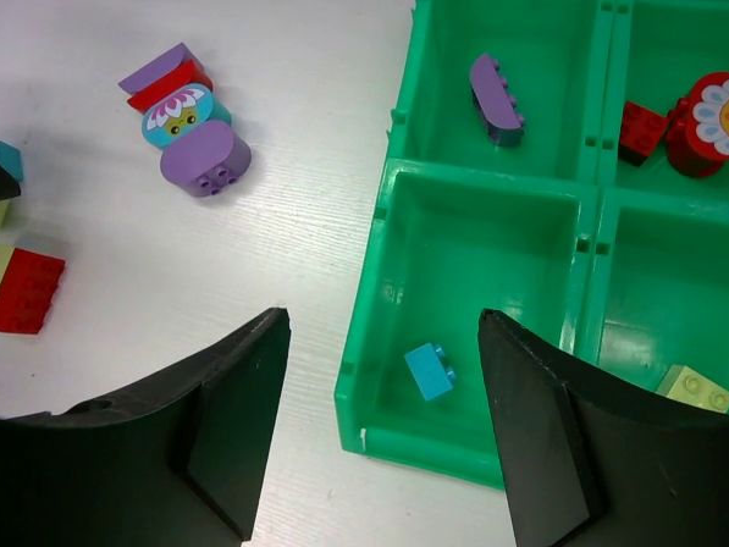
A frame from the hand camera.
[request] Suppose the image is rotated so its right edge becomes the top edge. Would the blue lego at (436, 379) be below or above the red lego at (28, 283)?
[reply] above
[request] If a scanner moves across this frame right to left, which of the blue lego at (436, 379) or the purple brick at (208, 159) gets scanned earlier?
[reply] the blue lego
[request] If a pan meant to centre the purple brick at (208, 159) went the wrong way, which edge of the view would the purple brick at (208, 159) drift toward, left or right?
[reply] left
